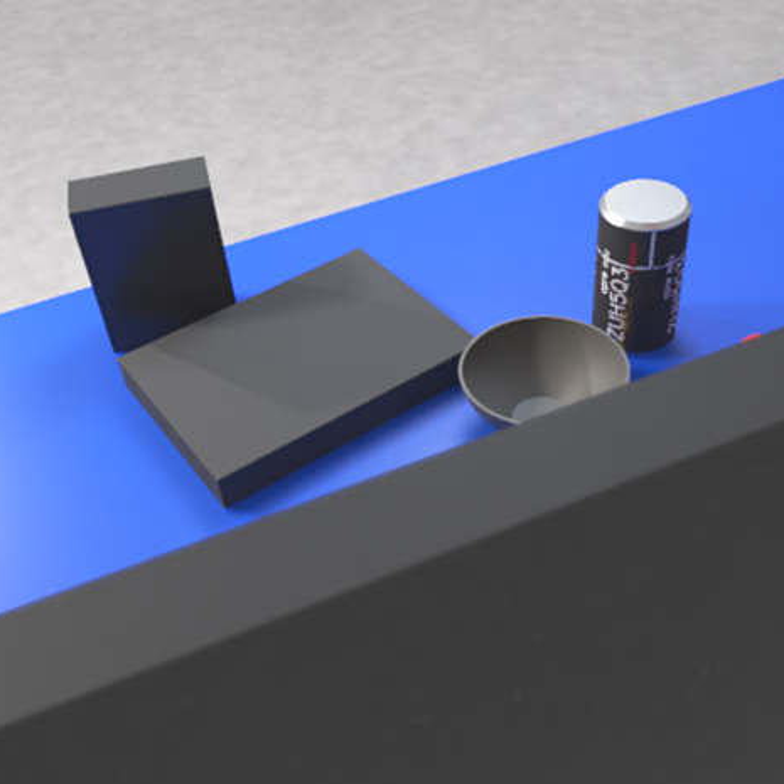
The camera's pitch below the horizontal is 42 degrees.
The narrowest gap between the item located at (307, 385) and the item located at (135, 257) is 0.5 cm.
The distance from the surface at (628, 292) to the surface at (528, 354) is 8.7 cm.
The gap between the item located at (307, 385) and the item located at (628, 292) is 9.6 cm.
